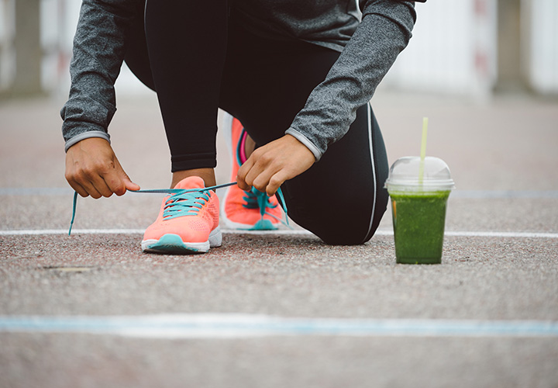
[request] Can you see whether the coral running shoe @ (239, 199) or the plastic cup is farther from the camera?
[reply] The coral running shoe
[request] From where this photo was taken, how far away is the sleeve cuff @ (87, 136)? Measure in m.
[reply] Around 1.6 m
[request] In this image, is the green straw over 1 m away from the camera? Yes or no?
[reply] Yes
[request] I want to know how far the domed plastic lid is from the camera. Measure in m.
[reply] Around 1.4 m
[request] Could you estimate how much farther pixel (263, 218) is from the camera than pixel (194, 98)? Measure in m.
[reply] Around 0.3 m
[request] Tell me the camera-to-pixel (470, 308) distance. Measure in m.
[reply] Around 1.3 m
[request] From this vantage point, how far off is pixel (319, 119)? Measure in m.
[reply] Around 1.5 m
